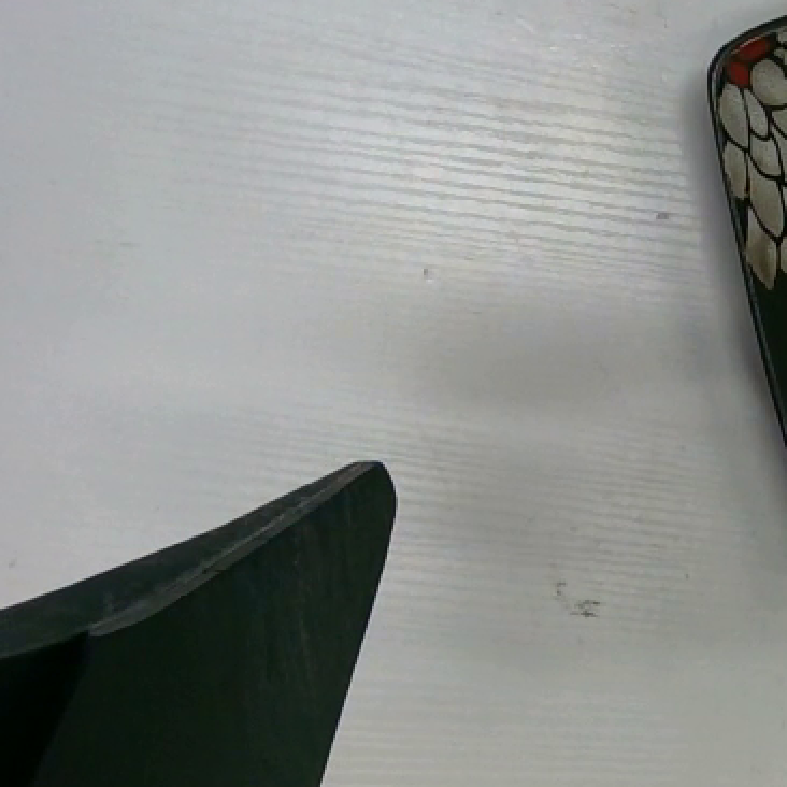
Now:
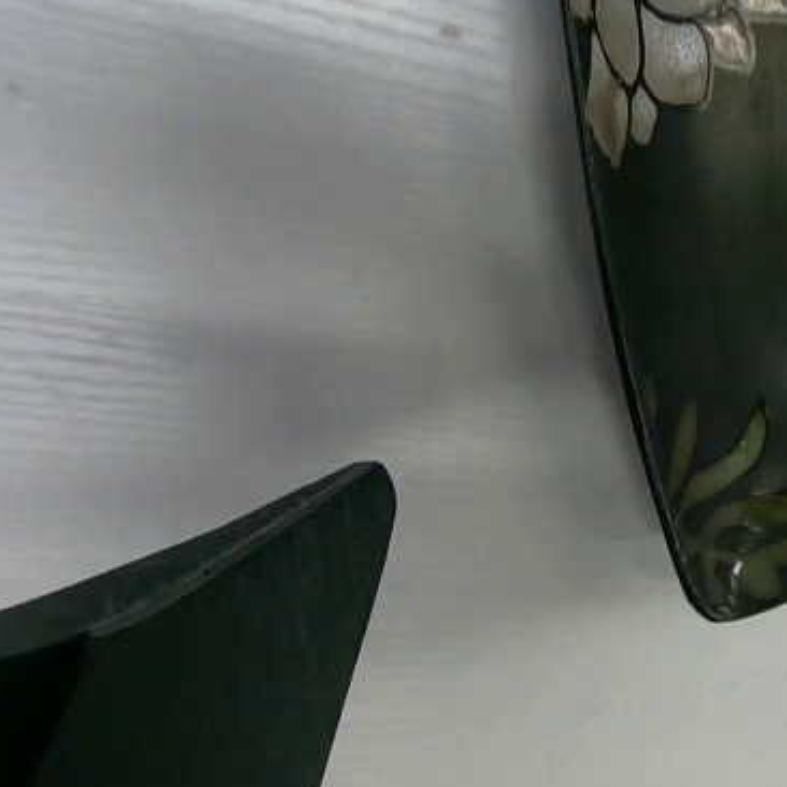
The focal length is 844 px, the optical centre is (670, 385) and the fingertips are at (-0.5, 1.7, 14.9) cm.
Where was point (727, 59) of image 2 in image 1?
out of view
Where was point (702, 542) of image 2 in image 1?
out of view
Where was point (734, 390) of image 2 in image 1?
out of view
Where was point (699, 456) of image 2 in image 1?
out of view
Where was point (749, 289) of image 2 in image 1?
out of view
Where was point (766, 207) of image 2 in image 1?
out of view
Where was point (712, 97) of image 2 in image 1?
out of view
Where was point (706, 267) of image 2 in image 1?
out of view
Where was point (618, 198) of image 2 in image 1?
[772, 309]
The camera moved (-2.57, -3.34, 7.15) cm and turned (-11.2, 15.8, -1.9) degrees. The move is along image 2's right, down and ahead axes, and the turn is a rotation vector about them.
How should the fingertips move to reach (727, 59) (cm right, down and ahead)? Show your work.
Match in image 1: out of view, so can't triangulate
Depth by eye ~ 18.0 cm
Right of the camera = (x - centre x) * depth / focal length = (727 - 670) * 18.0 / 844 = 1.2 cm
Down from the camera = (y - centre y) * depth / focal length = (59 - 385) * 18.0 / 844 = -7.0 cm
From the fingertips = (right, down, depth) - fingertips = (1.2, -7.0, 18.0) - (-0.5, 1.7, 14.9) = (1.7, -8.7, 3.1) cm
Would closing now pinch that exact spot? no
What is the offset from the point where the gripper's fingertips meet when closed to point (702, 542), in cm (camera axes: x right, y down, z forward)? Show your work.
Match in image 1: out of view, so can't triangulate
Depth by eye ~ 20.4 cm
Right of the camera = (x - centre x) * depth / focal length = (702 - 670) * 20.4 / 844 = 0.8 cm
Down from the camera = (y - centre y) * depth / focal length = (542 - 385) * 20.4 / 844 = 3.8 cm
From the fingertips = (right, down, depth) - fingertips = (0.8, 3.8, 20.4) - (-0.5, 1.7, 14.9) = (1.3, 2.1, 5.5) cm
Would closing now pinch that exact spot? no
